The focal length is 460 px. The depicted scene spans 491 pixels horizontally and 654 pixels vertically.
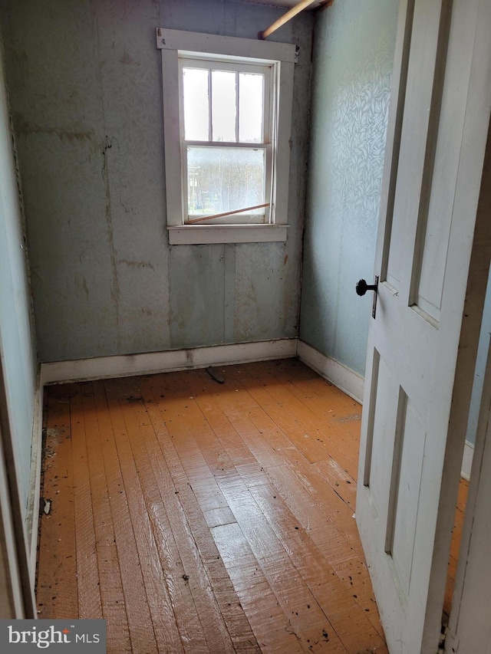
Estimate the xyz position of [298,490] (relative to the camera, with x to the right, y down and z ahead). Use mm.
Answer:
(239, 742, 2080)

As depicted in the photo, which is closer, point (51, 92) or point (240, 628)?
point (240, 628)

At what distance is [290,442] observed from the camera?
2.49m

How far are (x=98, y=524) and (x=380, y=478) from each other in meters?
1.13

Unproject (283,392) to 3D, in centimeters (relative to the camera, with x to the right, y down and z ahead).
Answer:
(26, 44, 312)

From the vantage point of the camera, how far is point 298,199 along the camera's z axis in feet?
11.3

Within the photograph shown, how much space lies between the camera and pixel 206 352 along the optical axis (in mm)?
3502

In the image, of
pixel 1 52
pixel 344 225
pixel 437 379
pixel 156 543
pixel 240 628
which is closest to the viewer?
pixel 437 379

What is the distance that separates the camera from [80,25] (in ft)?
8.85

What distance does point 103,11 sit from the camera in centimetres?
272

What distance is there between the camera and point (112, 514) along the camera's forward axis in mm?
1914

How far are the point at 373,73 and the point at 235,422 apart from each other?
2128 mm

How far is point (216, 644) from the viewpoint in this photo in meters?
1.35

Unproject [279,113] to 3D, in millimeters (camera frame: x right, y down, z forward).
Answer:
(239, -1497, 3203)

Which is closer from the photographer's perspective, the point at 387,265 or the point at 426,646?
the point at 426,646

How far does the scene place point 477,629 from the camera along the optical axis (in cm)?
98

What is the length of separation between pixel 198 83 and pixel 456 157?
251 cm

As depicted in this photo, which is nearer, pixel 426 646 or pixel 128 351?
pixel 426 646

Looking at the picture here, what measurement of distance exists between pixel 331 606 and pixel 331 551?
246 millimetres

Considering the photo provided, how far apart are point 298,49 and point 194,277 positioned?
1.72 metres

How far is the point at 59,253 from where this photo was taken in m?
2.96

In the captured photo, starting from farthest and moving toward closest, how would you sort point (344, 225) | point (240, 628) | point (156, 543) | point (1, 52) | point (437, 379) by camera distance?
point (344, 225) > point (1, 52) > point (156, 543) > point (240, 628) > point (437, 379)

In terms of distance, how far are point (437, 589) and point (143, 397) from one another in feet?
7.41
